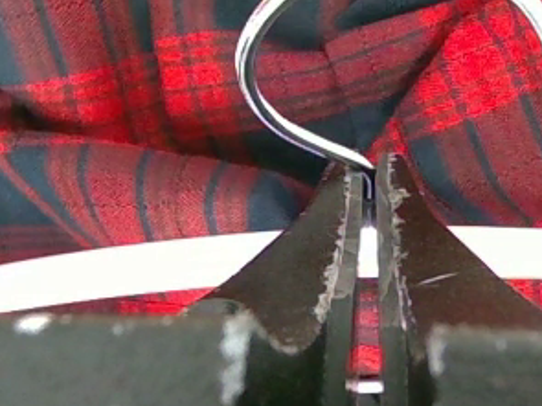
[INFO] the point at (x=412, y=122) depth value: 22 cm
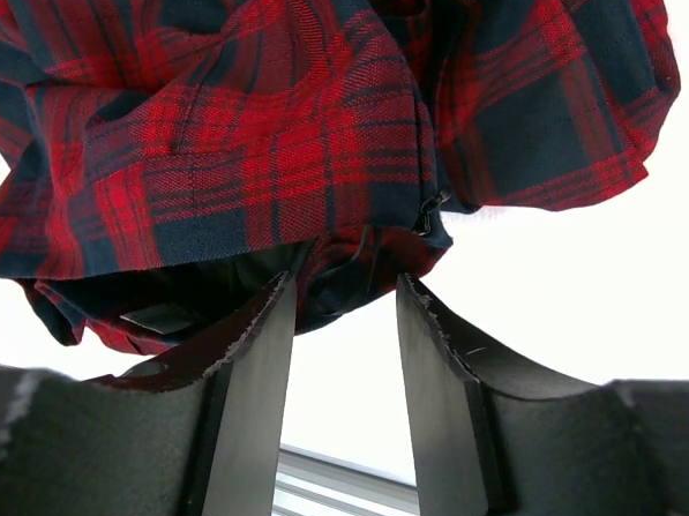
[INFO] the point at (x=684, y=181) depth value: 20 cm
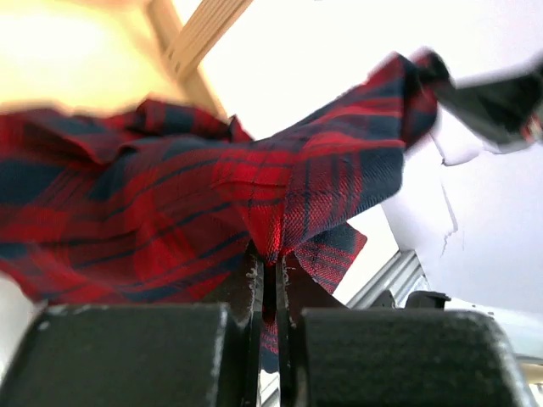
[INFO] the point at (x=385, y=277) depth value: 76 cm
